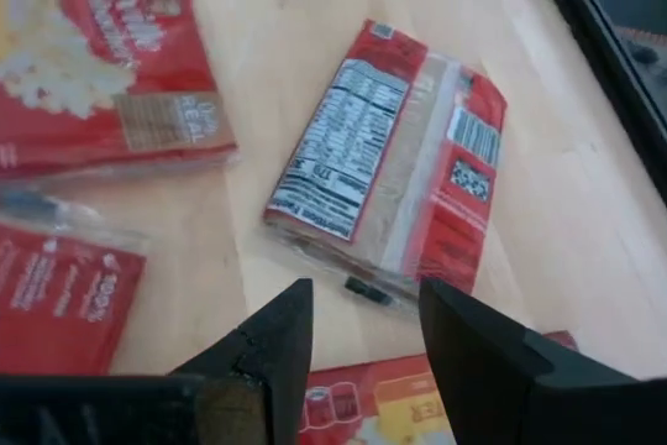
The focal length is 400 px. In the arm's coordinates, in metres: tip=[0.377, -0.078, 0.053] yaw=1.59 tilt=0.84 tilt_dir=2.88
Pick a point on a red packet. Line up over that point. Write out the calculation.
Red packet: at (32, 283)
Where the gripper would land: (311, 328)
Offset right in the picture ≈ -0.096 m
Offset up in the picture ≈ 0.007 m
Picture right, in the arm's axes = (cos(yaw), sin(yaw)) = (cos(1.59), sin(1.59)) = (-0.019, 1.000)
Picture up, in the arm's axes = (-sin(yaw), cos(yaw)) = (-1.000, -0.019)
Move = offset right × picture right + offset up × picture up = -0.096 × (-0.019, 1.000) + 0.007 × (-1.000, -0.019) = (-0.005, -0.096) m
Target = tip + move = (0.377, -0.078) + (-0.005, -0.096) = (0.372, -0.174) m
Length of the move = √((-0.005)² + (-0.096)²) = 0.096 m
Already lined up (within 0.02 m)? 0.096 ≥ 0.02, so no
